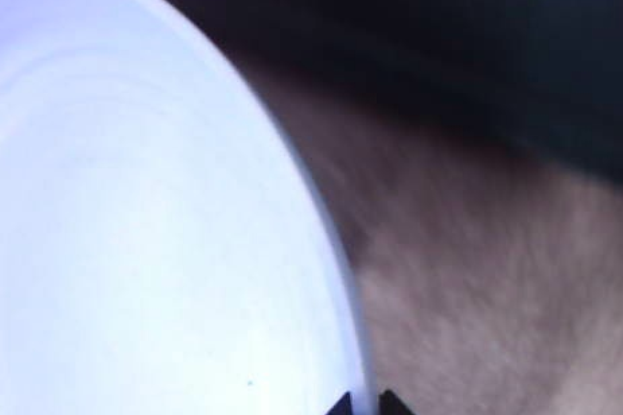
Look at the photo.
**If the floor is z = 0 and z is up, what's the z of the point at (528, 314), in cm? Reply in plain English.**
It's 0.0 cm up.

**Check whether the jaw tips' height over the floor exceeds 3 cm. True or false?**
true

